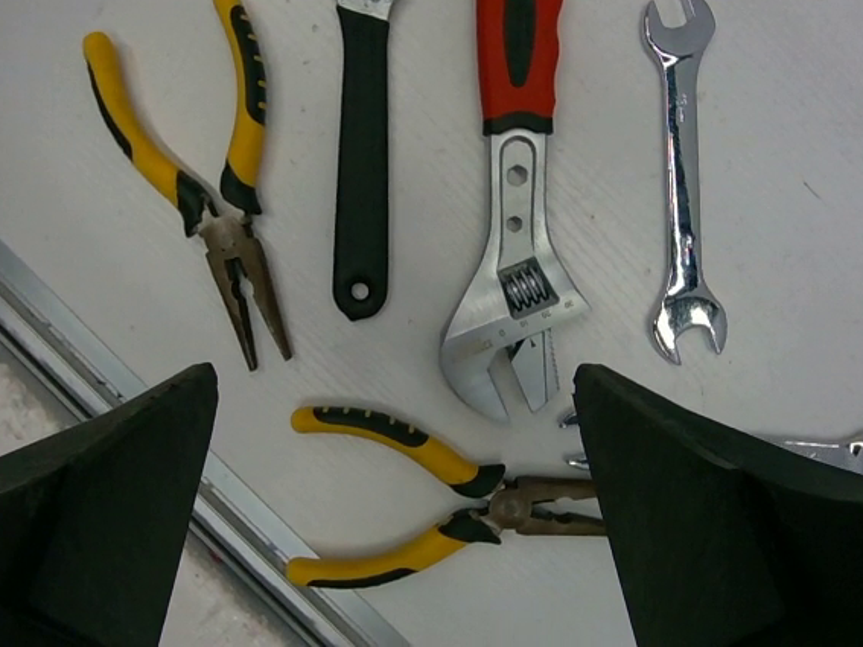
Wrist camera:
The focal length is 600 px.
Query: Is the silver wrench at 682,175 less or more of a hazard to an arm working on the right side of the view than to one on the left?
Result: More
Query: If the silver wrench at 682,175 got shoved away from the red-handled wrench at 518,145, would it move to the right from the camera's view?
Result: Yes
Query: If the gripper moved sideways into the red-handled wrench at 518,145, which side of the gripper, right or left, would trail behind the contact, as the camera sees it?
Result: Left
